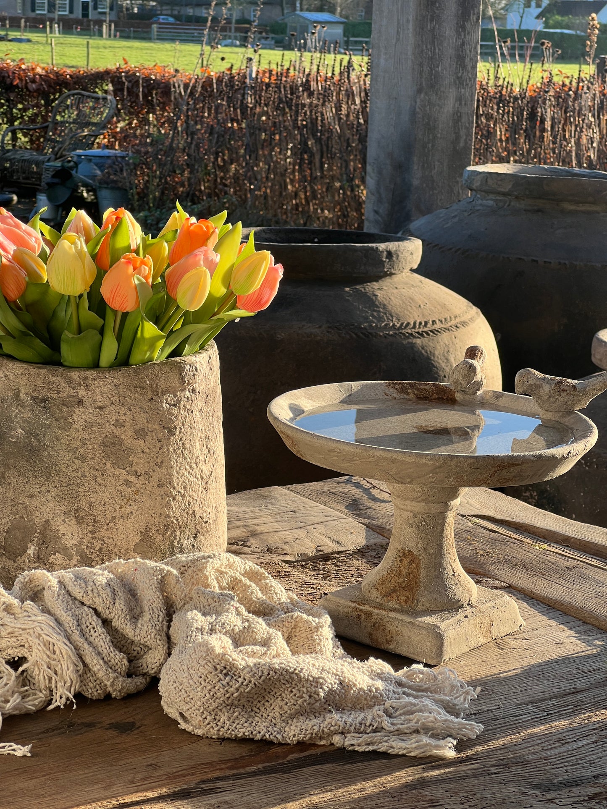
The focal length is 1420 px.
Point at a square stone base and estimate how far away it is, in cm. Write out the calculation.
Position in the image: (423, 626)
Edges: (332, 621), (524, 624)
Span in pixels = √((524 − 332)² + (624 − 621)²) = 192 px
True span ≈ 18.0 cm
Depth = focal length × true span ÷ span in pixels = 1420 × 18.0 ÷ 192 = 133.1 cm
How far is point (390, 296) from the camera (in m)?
1.927
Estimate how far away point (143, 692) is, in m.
1.261
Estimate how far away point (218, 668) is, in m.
1.196
